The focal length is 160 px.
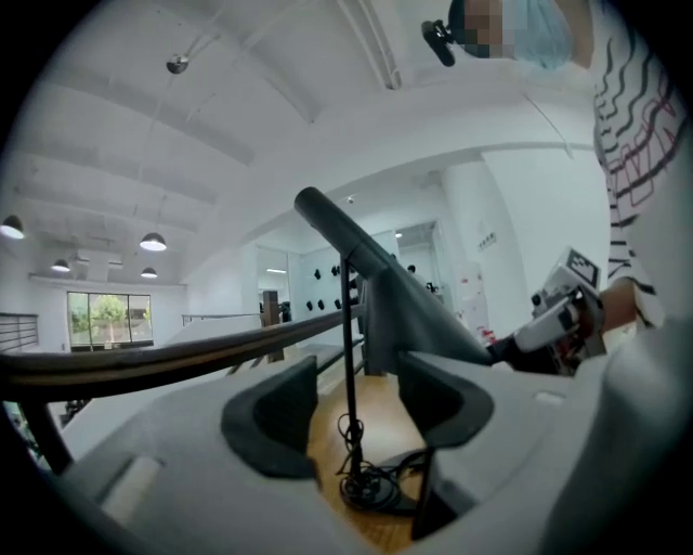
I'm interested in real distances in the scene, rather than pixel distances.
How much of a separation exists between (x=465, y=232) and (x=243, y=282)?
13.239ft

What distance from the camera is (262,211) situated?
2.094 meters

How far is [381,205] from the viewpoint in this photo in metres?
3.471

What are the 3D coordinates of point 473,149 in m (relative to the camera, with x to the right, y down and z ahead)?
(1.085, -1.150, 1.063)

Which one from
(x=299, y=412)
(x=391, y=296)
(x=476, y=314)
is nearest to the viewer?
(x=299, y=412)

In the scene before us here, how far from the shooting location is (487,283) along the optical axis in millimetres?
1760

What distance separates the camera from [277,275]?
13.081ft

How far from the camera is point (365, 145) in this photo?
4.903 ft

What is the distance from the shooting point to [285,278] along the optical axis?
4.087 meters

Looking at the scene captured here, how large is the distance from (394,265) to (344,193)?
5.776 ft

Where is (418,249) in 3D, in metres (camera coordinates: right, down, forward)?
(1.820, -0.723, 4.437)

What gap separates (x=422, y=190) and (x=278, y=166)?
2.850 metres

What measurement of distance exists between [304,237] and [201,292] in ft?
10.298

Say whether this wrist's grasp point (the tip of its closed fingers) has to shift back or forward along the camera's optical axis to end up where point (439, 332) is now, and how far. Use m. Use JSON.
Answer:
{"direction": "forward", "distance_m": 0.033}

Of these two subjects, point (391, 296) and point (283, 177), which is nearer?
point (391, 296)

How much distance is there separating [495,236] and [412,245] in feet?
10.534

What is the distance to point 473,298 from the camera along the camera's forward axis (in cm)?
194.5

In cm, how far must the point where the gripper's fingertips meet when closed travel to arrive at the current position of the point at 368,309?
6.7

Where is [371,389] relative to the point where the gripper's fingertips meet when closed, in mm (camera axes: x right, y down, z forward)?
(62, 401, 459)

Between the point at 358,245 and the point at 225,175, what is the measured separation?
3992mm

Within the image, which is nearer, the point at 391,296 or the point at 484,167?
the point at 391,296

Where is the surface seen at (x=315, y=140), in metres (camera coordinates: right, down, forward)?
(-0.527, -1.837, 1.822)

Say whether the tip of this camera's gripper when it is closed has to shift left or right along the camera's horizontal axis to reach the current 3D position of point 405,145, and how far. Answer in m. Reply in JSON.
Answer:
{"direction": "right", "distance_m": 0.490}

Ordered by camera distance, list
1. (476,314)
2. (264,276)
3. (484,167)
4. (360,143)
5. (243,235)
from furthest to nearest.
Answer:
(264,276), (243,235), (476,314), (360,143), (484,167)

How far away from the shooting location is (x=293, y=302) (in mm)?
3773

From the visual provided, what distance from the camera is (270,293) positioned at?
2.031 metres
